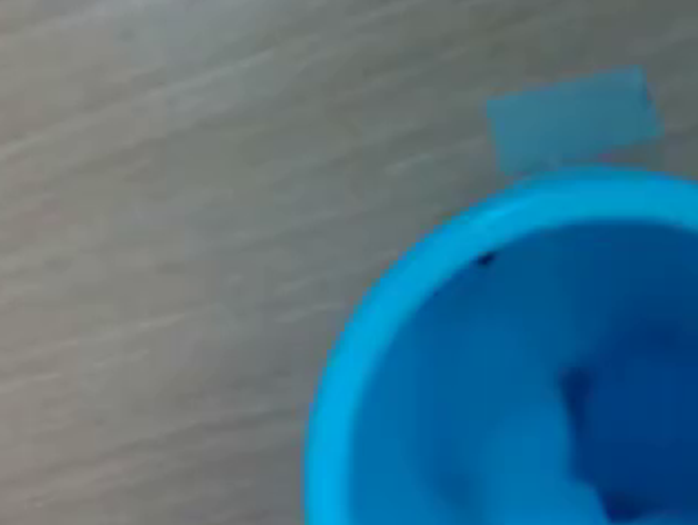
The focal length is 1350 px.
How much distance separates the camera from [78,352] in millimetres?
302

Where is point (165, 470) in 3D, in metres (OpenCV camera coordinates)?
(-0.039, 0.045, 0.305)

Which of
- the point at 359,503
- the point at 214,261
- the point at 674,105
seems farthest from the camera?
the point at 214,261

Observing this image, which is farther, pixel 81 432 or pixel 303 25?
pixel 81 432

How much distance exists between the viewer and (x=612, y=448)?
0.285 m

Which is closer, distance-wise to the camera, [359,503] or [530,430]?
[359,503]

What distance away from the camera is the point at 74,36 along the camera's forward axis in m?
0.286

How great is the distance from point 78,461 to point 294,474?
47 millimetres

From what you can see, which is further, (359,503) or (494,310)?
(494,310)

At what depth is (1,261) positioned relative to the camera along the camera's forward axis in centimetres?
29.9

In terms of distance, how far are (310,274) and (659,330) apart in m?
0.074

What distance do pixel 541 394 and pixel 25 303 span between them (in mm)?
112

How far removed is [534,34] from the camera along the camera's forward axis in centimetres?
27.3

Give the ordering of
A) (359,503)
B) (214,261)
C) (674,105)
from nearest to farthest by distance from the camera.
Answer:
1. (359,503)
2. (674,105)
3. (214,261)

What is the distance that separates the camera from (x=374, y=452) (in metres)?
0.241

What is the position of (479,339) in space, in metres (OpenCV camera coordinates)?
(0.027, 0.016, 0.285)

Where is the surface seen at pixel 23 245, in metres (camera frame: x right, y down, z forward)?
(-0.069, -0.004, 0.298)

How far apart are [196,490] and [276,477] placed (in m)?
0.018

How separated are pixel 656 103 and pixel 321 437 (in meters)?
0.102

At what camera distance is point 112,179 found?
292 mm

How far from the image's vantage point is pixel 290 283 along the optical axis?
0.958ft

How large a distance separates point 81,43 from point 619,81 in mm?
112

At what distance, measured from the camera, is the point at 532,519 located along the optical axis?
11.46 inches
